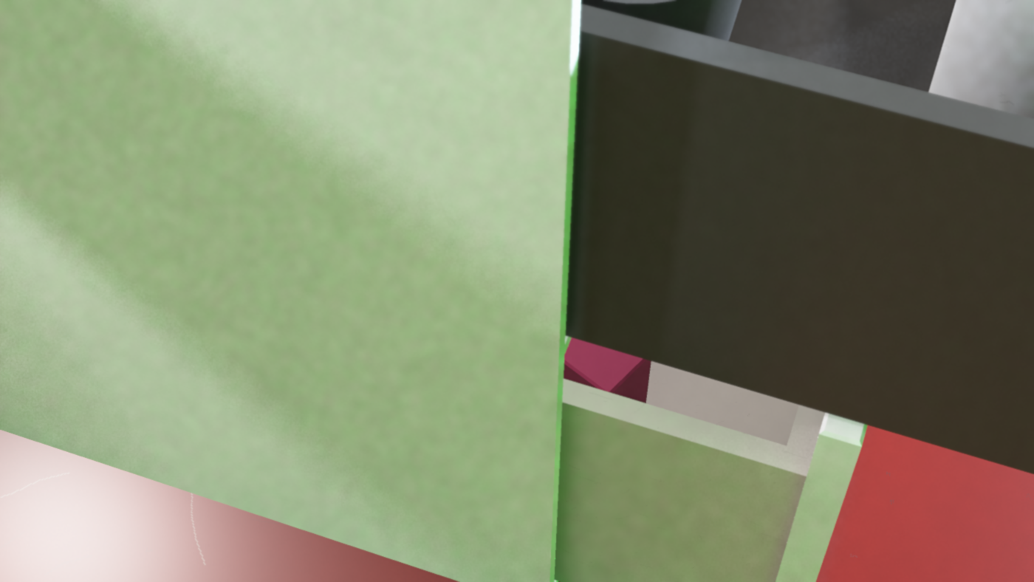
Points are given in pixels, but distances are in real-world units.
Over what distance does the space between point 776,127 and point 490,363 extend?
0.135 m

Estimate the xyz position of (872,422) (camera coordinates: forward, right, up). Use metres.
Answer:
(0.450, 0.096, -0.036)

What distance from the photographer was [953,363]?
0.417m

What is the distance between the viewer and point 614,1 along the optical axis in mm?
416

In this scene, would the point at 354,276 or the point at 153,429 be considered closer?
the point at 354,276

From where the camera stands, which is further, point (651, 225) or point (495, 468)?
point (495, 468)

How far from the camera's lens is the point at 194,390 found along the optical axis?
0.554 meters

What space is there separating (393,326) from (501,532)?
112 millimetres

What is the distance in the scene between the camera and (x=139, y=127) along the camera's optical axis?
1.450 ft

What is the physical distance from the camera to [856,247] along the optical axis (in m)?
0.395

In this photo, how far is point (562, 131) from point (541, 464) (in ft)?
0.518

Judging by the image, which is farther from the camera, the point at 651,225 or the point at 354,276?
the point at 354,276

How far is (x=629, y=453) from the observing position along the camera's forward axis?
508 mm

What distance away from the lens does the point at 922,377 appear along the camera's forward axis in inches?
16.79

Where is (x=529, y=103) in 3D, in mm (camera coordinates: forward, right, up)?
(379, 3, 43)

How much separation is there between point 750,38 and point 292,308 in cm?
17.1

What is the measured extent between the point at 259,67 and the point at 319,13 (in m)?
0.031

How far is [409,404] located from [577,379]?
10.7cm

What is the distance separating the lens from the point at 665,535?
542 mm

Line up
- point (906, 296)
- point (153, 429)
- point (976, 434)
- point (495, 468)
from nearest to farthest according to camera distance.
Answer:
1. point (906, 296)
2. point (976, 434)
3. point (495, 468)
4. point (153, 429)

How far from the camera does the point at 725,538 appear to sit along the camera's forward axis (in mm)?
529

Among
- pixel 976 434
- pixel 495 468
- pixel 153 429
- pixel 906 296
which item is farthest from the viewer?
pixel 153 429

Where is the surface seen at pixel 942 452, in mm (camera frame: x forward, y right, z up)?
(634, 162, -62)
